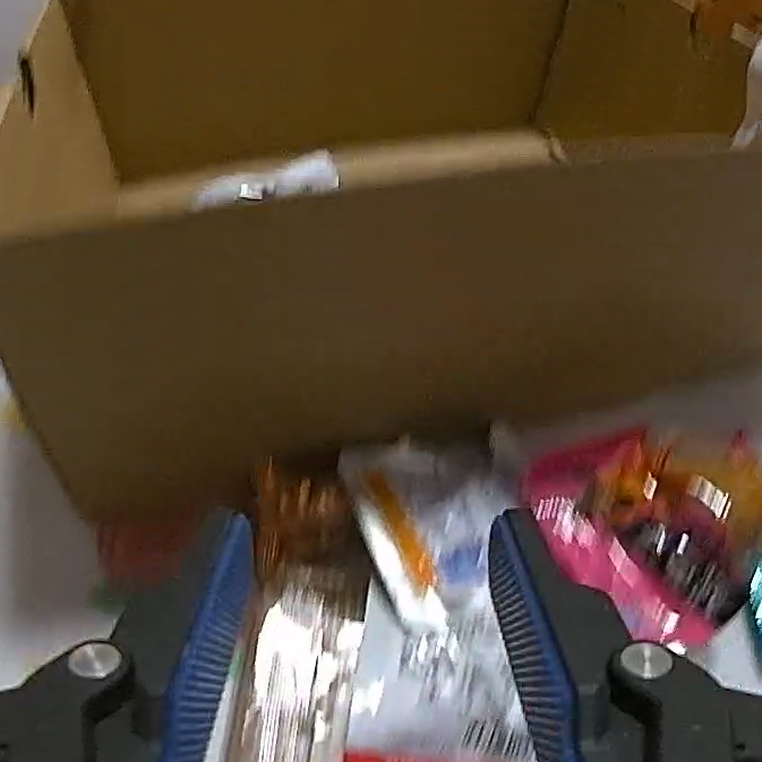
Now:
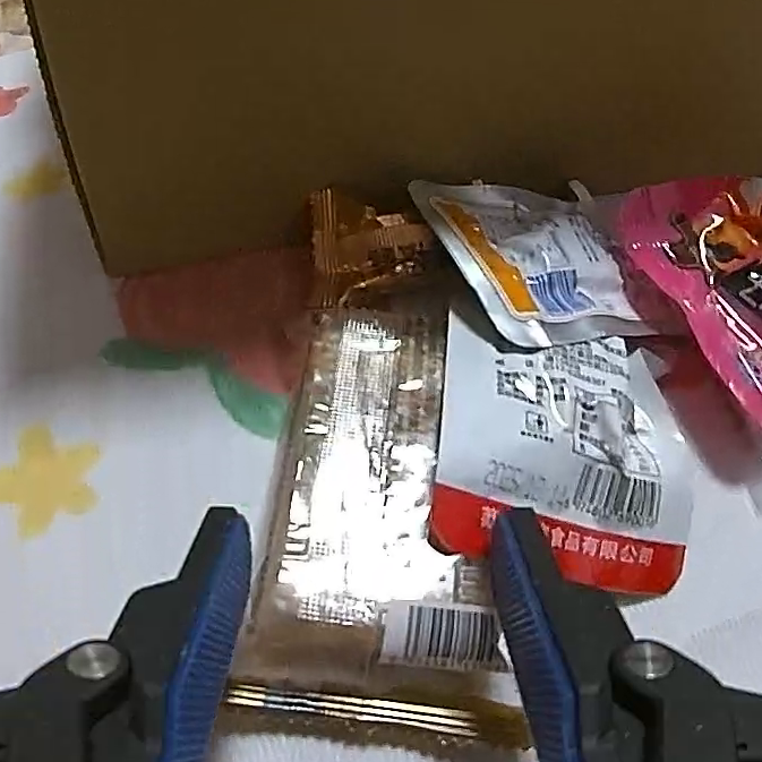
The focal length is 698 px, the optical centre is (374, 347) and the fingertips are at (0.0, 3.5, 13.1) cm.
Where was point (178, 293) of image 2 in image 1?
[149, 541]
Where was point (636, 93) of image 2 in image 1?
[553, 352]
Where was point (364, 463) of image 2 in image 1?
[294, 716]
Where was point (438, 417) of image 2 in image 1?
[352, 684]
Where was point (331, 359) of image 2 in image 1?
[270, 624]
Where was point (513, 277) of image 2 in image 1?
[422, 555]
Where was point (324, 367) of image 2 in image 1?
[265, 630]
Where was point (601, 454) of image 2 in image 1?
[484, 712]
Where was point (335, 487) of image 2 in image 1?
[273, 735]
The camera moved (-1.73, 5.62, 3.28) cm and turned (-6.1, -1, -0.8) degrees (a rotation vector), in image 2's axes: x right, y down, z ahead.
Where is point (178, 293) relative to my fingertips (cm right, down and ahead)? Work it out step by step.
Same point in image 1: (149, 541)
Lens distortion: too large to triangulate
Depth by eye ≈ 19.4 cm
Right of the camera ≈ -5.6 cm
Down from the camera ≈ -1.5 cm
From the fingertips = (right, down, depth) - fingertips = (-5.6, -1.5, 19.4) - (0.0, 3.5, 13.1) = (-5.6, -5.0, 6.3) cm
Between the fingers? no
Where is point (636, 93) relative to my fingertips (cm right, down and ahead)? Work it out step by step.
Same point in image 1: (553, 352)
Lens distortion: too large to triangulate
Depth by eye ≈ 19.2 cm
Right of the camera ≈ 8.0 cm
Down from the camera ≈ -7.8 cm
From the fingertips = (right, down, depth) - fingertips = (8.0, -7.8, 19.2) - (0.0, 3.5, 13.1) = (8.0, -11.3, 6.1) cm
Between the fingers? no
